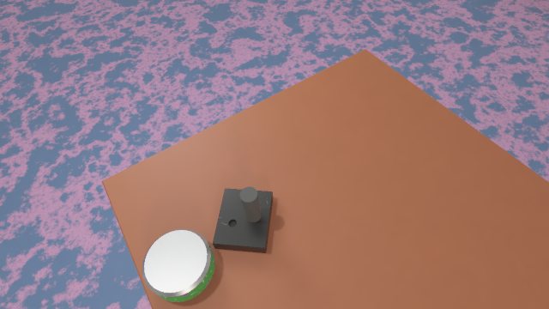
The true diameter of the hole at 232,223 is 11 millimeters.
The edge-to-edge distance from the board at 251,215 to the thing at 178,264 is 4 millimeters.
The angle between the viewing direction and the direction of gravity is 36°.
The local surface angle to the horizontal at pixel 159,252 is 0°.
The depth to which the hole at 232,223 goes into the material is 6 millimeters.
